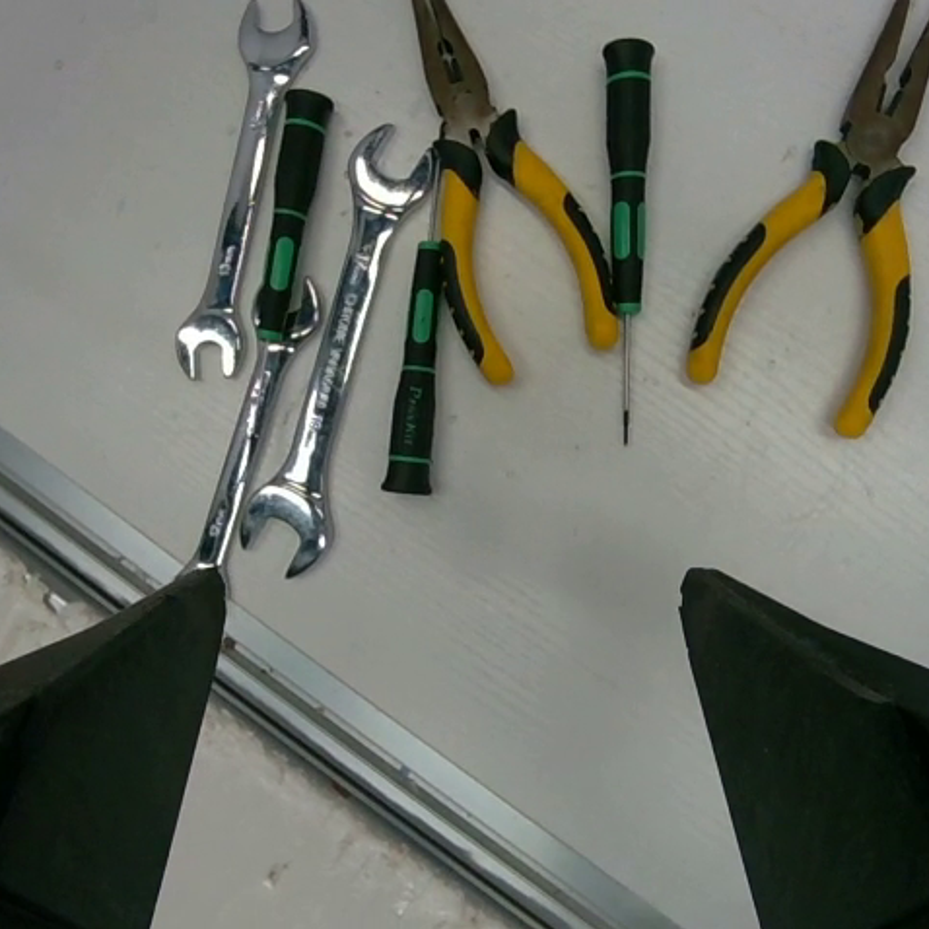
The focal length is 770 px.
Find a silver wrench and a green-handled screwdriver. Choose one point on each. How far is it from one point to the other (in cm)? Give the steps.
Silver wrench: pixel (296, 496), depth ~ 31.0 cm
Green-handled screwdriver: pixel (628, 57), depth ~ 27.5 cm
Gap in the image plane ~ 20.4 cm
Depth gap = 31.0 - 27.5 = 3.5 cm
Straight-line distance = sqrt(gap in the image plane**2 + depth gap**2) = sqrt(20.4**2 + 3.5**2) = 20.7 cm
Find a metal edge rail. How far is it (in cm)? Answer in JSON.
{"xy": [96, 558], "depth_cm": 33.3}
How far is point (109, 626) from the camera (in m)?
0.112
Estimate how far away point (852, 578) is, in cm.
28.0
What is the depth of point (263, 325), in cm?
30.0
